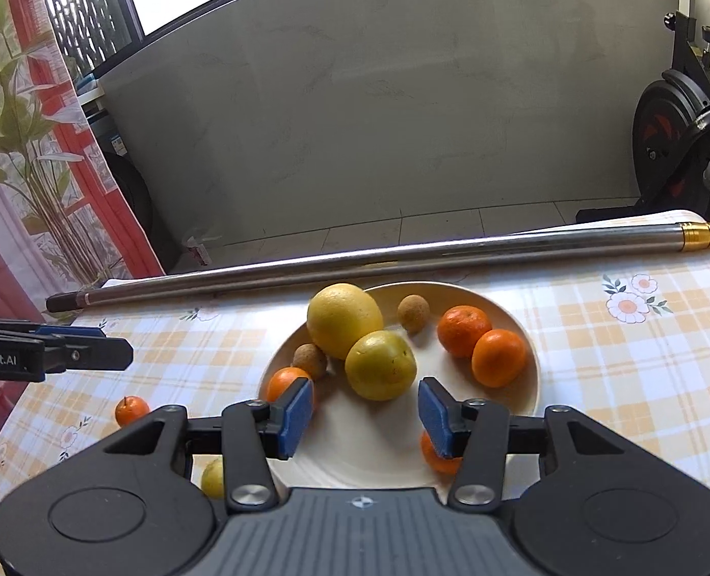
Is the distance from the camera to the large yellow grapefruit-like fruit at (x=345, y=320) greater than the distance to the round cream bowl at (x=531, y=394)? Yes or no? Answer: Yes.
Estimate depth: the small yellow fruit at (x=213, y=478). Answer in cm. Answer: 19.8 cm.
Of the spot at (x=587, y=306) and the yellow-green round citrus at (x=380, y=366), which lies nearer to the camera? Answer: The yellow-green round citrus at (x=380, y=366).
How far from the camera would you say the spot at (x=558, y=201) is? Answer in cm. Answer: 125.6 cm.
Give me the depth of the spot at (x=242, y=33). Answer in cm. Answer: 106.3 cm.
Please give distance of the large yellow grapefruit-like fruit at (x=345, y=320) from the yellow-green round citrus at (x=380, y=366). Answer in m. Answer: 0.050 m.
